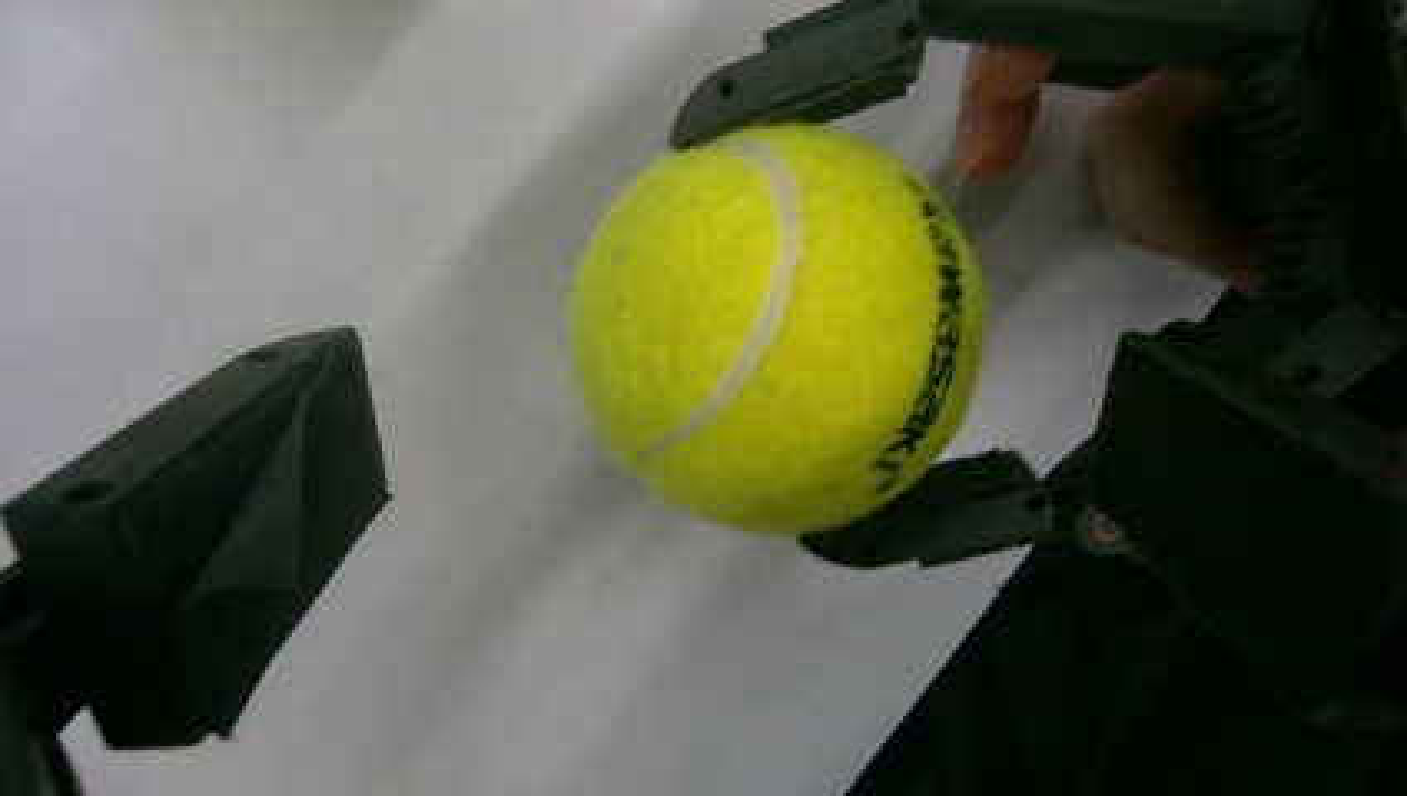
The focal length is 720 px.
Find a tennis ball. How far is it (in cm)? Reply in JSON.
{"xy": [774, 313], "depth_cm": 9.5}
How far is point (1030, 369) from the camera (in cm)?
20.2
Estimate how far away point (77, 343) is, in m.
0.157
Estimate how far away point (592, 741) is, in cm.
19.0
